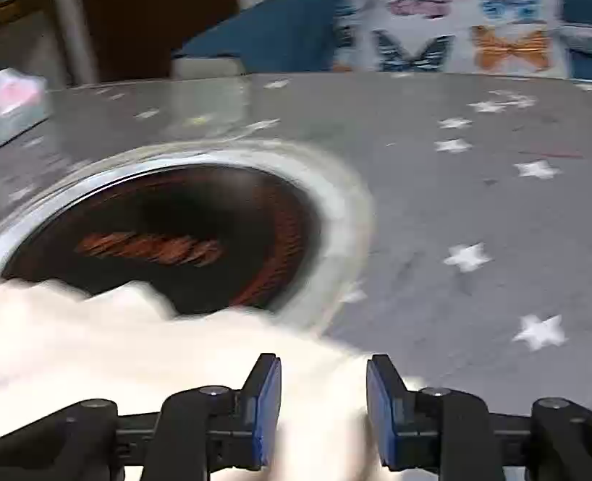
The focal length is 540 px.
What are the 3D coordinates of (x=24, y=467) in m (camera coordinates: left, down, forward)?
(0.042, 0.035, 0.070)

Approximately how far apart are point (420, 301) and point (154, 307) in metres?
0.142

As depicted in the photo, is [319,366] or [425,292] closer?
[319,366]

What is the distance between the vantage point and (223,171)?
1.385 feet

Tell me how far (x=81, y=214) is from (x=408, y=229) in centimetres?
25.4

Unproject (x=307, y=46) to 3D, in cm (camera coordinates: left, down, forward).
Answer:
(-3.3, -59.6, 158.3)

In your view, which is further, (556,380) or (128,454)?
(556,380)

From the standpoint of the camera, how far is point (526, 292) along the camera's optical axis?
0.841 ft

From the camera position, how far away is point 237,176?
41.3 centimetres

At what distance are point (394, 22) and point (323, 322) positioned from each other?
132.9 centimetres

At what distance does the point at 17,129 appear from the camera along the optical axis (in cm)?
57.4

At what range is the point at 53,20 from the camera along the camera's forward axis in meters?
2.278

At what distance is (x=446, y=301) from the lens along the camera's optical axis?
0.261m

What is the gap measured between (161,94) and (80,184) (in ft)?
0.679

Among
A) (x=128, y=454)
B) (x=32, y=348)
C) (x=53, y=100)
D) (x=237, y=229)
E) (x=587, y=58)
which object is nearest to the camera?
(x=128, y=454)

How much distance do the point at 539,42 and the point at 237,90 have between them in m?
1.070

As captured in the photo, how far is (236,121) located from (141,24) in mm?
2220

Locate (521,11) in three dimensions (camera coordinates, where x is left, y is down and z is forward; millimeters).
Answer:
(-623, -640, 1309)

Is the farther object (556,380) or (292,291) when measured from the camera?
(292,291)

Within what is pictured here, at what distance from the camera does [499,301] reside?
0.256 m

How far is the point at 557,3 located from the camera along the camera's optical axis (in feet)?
4.381

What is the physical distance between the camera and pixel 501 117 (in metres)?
0.435

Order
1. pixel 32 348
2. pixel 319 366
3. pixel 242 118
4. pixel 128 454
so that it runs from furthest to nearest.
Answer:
1. pixel 242 118
2. pixel 32 348
3. pixel 319 366
4. pixel 128 454
